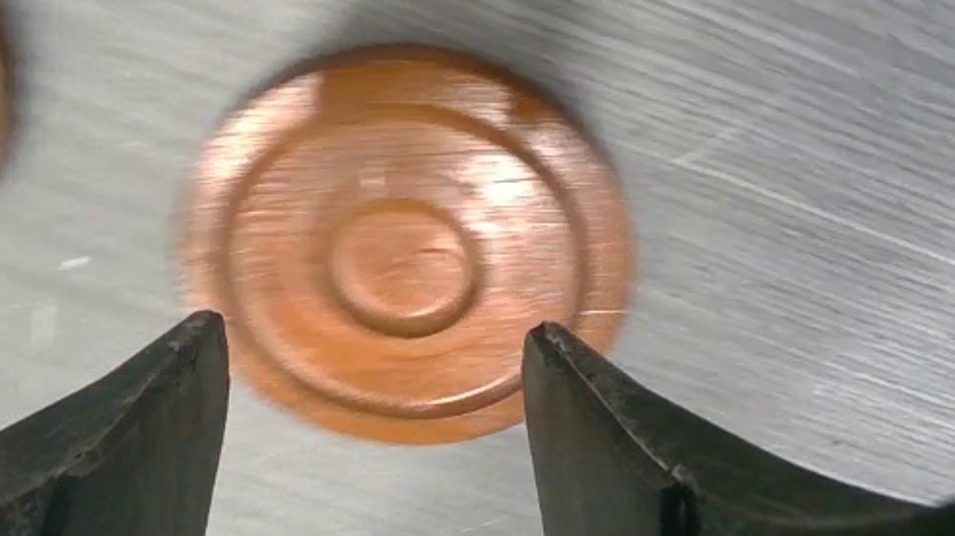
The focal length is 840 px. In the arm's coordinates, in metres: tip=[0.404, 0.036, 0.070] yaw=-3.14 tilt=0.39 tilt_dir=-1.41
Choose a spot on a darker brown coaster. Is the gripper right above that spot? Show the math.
Darker brown coaster: pixel (408, 218)
Spot straight below the gripper: (391, 201)
Gap right in the picture ≈ 0.004 m
Gap up in the picture ≈ -0.004 m
Picture right, in the arm's axes = (cos(yaw), sin(yaw)) = (cos(-3.14), sin(-3.14)) = (-1.000, -0.002)
Picture up, in the arm's axes = (-sin(yaw), cos(yaw)) = (0.002, -1.000)
Move = gap right × picture right + gap up × picture up = 0.004 × (-1.000, -0.002) + (-0.004) × (0.002, -1.000) = (-0.004, 0.004) m
Target = tip + move = (0.404, 0.036) + (-0.004, 0.004) = (0.400, 0.040) m
Length of the move = √((-0.004)² + 0.004²) = 0.006 m
Lined up (within 0.02 m)? 0.006 < 0.02, so yes
